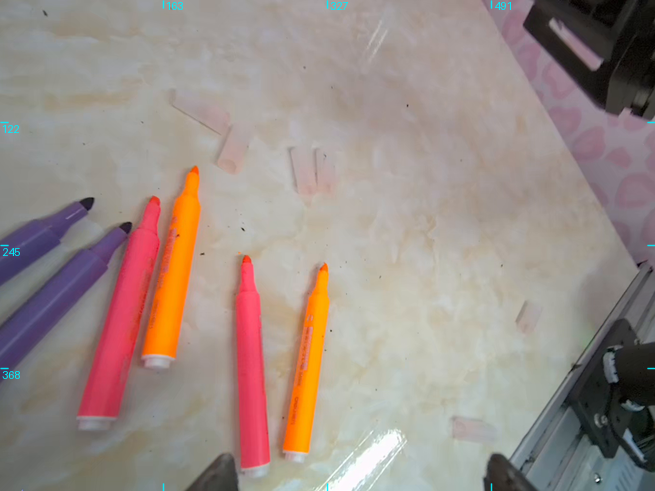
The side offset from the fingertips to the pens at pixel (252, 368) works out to 5.9 cm to the left.
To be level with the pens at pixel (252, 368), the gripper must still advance 8.9 cm.
